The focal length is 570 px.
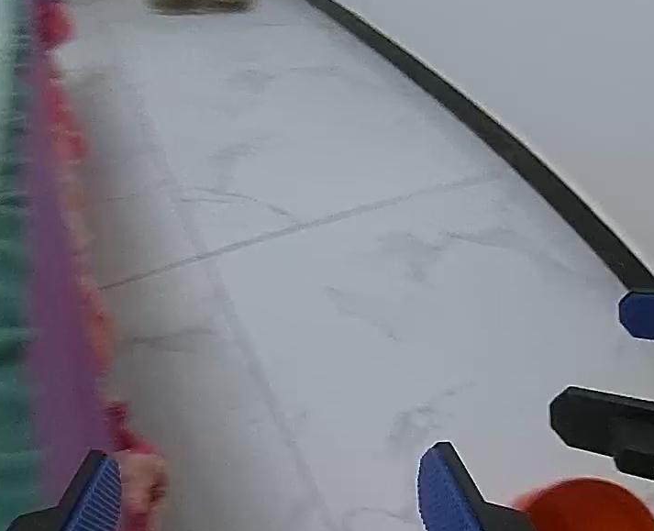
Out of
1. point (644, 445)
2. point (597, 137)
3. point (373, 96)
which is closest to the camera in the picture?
point (644, 445)

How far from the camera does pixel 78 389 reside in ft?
1.339

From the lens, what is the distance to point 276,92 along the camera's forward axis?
1.556 metres

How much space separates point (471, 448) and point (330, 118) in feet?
3.088

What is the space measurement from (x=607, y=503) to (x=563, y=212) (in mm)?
852

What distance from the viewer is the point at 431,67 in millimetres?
1557

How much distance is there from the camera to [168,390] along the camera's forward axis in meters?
0.878

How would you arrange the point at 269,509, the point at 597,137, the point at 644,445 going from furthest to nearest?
the point at 597,137 → the point at 269,509 → the point at 644,445

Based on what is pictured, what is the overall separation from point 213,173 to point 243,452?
69.0 cm

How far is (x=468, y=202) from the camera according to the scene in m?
1.258

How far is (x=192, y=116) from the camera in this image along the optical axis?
144.8 centimetres

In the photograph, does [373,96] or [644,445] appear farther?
[373,96]

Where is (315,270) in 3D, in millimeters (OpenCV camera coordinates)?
(-23, 9, 1082)

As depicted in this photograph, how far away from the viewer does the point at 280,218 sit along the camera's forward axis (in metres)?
1.175

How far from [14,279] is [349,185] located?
0.970 metres

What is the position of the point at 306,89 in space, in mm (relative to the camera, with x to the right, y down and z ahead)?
(-50, -507, 1570)

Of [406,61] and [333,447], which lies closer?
[333,447]

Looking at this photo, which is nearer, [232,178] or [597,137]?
[597,137]

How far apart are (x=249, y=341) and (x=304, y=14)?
150.6 centimetres

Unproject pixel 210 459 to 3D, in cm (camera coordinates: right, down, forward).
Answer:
(-17.3, 29.1, 79.9)

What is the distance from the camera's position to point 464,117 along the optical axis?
1.482m

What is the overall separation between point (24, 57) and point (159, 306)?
1.661 feet

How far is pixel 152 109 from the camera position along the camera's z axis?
1480mm
